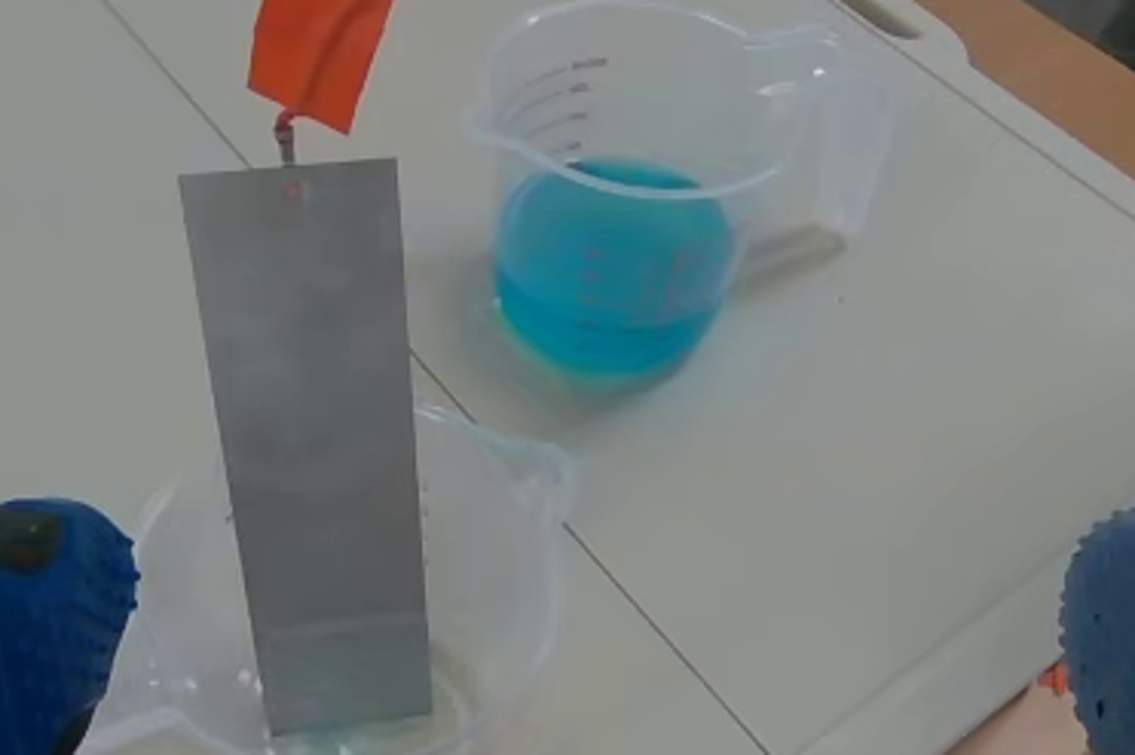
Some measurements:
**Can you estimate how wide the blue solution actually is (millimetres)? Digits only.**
70

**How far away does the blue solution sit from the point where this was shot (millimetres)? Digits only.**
351

